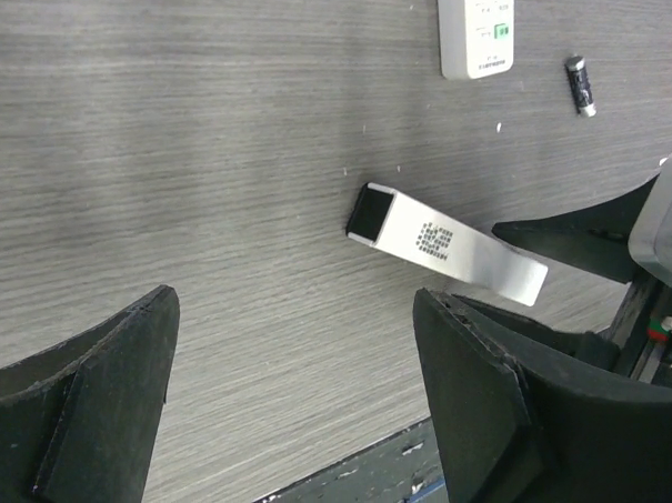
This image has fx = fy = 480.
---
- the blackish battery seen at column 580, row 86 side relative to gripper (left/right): right
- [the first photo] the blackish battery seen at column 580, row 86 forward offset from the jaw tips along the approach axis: 19.3 centimeters
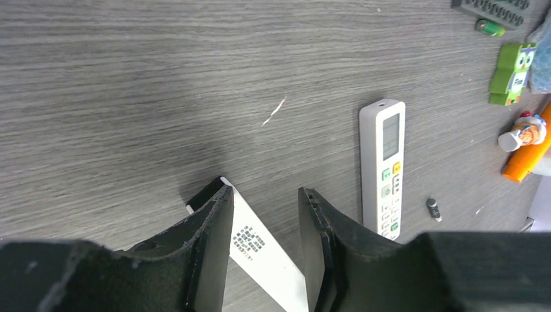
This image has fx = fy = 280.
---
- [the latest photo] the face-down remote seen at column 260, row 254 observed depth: 18.6 centimeters
